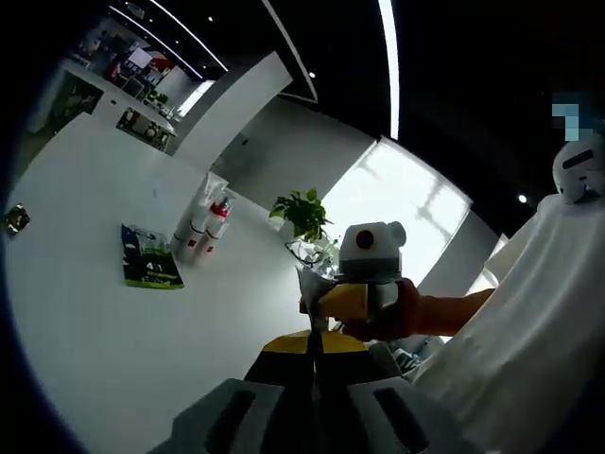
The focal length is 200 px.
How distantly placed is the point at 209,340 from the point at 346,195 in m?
2.629

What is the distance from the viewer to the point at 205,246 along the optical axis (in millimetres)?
368

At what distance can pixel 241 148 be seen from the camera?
122.48 inches

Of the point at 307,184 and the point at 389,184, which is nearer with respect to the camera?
the point at 389,184

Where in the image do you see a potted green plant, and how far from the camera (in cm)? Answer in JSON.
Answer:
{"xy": [304, 213], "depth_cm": 120.9}

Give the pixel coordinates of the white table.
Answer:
(113, 359)

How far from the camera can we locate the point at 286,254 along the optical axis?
3.290 ft

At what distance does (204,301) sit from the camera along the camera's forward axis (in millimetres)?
313

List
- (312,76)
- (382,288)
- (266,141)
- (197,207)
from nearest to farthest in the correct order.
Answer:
(382,288), (197,207), (312,76), (266,141)

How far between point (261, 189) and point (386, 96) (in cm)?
229.1

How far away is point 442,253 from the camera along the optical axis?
2227mm

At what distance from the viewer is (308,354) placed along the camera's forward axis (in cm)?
8.3

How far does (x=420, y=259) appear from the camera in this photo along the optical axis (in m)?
2.311

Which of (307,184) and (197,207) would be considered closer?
(197,207)

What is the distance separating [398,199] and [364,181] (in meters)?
0.536

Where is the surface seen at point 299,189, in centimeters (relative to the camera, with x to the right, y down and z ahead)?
(-18.2, -70.3, 280.7)

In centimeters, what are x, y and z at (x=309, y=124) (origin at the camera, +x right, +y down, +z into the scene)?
(-3.8, -188.6, 291.7)

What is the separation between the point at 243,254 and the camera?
2.029 ft

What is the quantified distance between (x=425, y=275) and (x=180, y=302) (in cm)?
263.4
